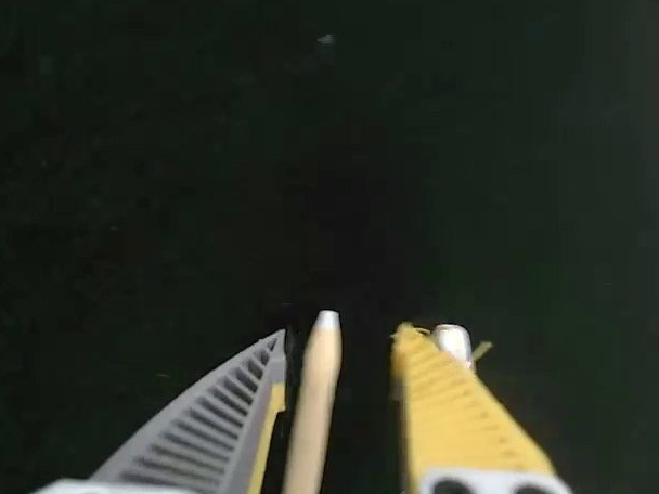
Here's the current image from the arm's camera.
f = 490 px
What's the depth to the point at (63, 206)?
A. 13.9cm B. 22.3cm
A
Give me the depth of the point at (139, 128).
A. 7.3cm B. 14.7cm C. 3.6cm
B
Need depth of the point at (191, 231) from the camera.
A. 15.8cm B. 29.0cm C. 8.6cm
A
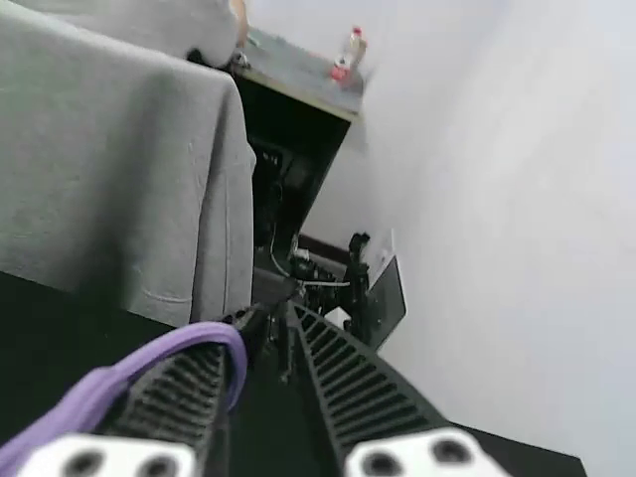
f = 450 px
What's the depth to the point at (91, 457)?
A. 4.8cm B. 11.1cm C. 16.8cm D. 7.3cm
D
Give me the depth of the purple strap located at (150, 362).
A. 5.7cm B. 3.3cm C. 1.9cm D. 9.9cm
D
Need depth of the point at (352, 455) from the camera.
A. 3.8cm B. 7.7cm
B
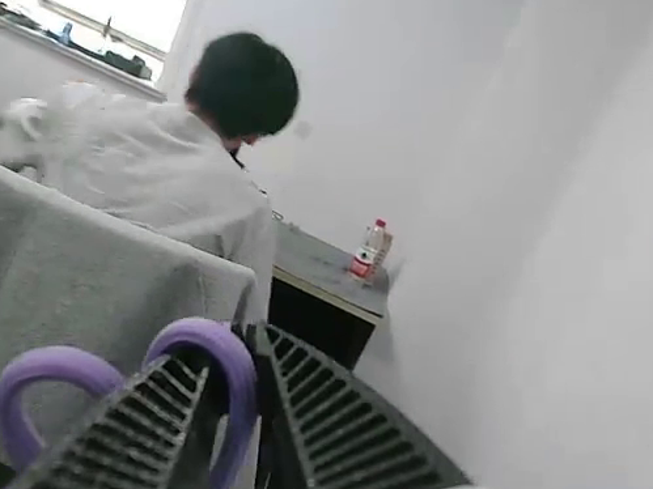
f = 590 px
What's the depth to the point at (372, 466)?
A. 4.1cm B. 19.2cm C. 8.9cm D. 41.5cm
C
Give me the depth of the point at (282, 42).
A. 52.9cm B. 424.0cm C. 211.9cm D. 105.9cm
C
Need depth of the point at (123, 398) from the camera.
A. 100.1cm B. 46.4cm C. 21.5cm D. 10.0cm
D
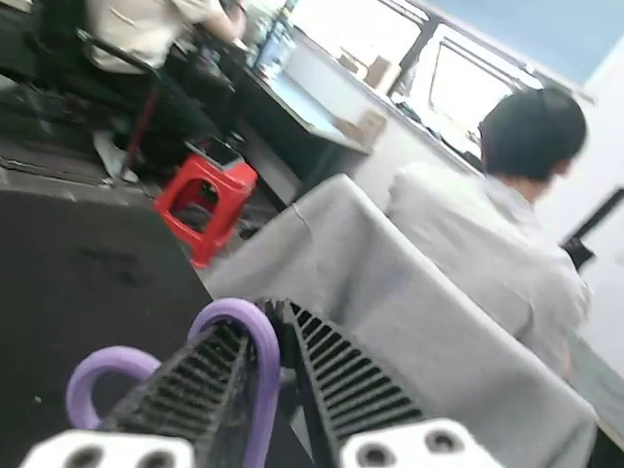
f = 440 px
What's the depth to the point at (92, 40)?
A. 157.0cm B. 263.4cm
A
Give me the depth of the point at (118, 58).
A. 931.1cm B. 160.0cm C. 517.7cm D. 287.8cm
B
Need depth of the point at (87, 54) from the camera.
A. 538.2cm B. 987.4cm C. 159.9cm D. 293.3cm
C
